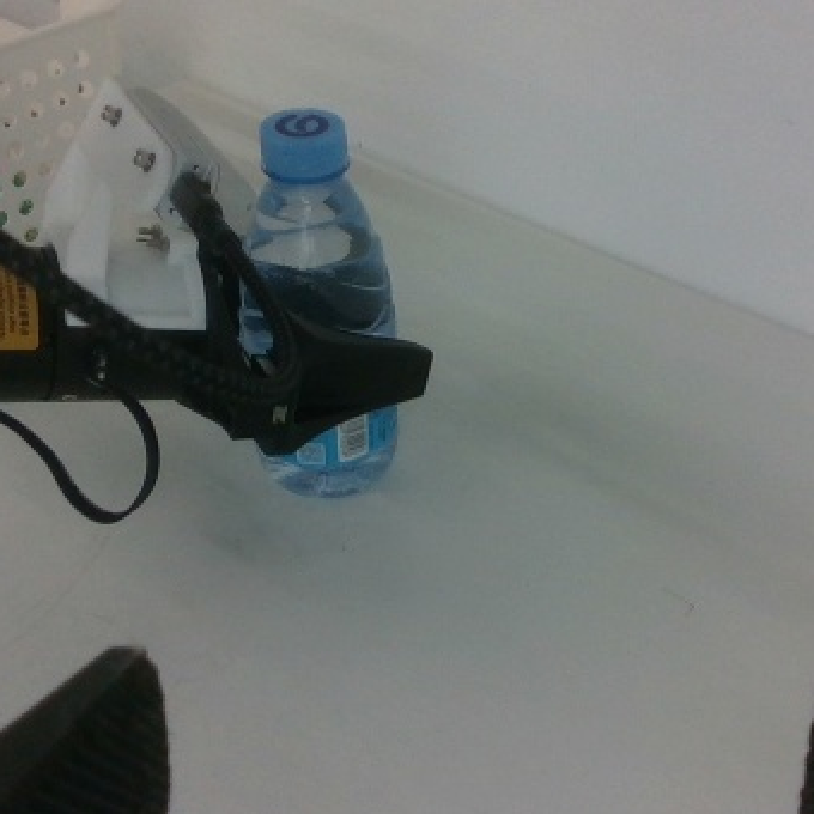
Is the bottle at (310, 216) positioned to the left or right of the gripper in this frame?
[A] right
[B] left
B
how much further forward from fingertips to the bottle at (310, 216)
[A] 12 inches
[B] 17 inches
A
